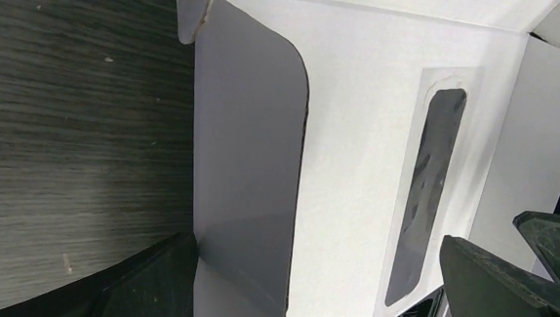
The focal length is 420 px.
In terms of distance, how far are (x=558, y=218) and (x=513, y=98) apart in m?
0.098

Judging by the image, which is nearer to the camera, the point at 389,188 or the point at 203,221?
the point at 203,221

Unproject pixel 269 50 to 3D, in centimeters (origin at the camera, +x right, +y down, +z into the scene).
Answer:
(-0.2, -2.7, 10.8)

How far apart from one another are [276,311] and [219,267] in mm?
30

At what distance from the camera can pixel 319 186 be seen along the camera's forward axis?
7.62 inches

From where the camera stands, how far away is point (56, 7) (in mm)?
150

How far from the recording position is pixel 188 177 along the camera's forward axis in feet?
0.686

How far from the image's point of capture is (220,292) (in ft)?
0.453

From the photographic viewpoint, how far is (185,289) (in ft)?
0.445

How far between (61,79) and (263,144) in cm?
9.0

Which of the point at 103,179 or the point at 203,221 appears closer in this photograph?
the point at 203,221

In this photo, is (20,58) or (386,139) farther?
(386,139)

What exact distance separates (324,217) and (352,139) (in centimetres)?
4.0

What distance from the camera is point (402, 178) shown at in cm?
23.4

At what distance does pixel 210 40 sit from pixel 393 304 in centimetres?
23.5

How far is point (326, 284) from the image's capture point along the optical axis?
22.4cm

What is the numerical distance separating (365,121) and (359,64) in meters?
0.028

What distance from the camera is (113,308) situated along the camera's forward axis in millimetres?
91

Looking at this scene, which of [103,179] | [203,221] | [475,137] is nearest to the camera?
[203,221]

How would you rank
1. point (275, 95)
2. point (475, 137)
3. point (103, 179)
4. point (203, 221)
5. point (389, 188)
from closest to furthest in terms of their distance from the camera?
point (275, 95) < point (203, 221) < point (103, 179) < point (389, 188) < point (475, 137)

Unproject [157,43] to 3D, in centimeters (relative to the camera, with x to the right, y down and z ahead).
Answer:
(-4.8, -4.5, 17.6)

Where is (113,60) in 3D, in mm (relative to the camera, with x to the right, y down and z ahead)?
(-62, -36, 168)

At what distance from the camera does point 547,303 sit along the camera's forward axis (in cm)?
7.4
